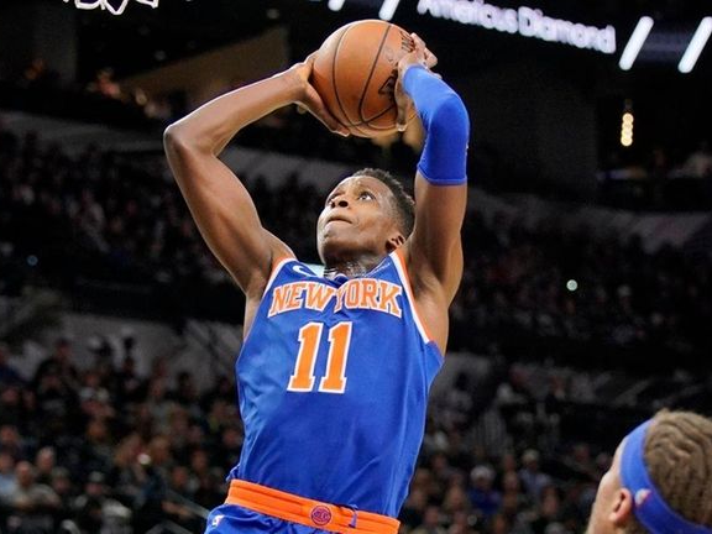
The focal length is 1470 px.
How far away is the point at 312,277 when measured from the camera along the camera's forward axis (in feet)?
14.1

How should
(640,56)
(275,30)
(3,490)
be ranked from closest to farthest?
1. (3,490)
2. (640,56)
3. (275,30)

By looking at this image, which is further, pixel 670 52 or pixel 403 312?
pixel 670 52

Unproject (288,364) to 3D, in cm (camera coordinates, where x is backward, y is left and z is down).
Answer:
(-407, 19, 27)

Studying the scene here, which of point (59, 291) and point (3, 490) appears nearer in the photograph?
point (3, 490)

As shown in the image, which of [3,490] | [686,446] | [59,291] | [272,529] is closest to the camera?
[686,446]

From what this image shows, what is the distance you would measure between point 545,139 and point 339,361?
24337 millimetres

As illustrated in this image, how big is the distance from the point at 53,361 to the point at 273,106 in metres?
9.99

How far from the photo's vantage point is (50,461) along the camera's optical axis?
37.6 feet

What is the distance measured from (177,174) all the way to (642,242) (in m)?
22.6

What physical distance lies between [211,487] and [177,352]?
542 centimetres

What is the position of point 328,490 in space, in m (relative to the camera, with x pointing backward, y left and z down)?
(-3.89, 0.07, 0.59)

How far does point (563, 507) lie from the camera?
580 inches

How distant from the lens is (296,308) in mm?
4179

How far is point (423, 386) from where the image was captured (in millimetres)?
4123

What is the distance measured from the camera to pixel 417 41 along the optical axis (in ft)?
14.8

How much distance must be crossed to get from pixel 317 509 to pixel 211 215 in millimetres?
962

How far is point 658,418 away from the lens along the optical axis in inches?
100

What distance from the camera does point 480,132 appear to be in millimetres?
28169

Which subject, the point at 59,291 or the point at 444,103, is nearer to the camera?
the point at 444,103

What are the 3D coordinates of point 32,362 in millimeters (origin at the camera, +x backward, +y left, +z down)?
(-16450, 3603, 1068)

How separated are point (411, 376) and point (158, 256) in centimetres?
1371

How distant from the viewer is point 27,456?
1220 centimetres
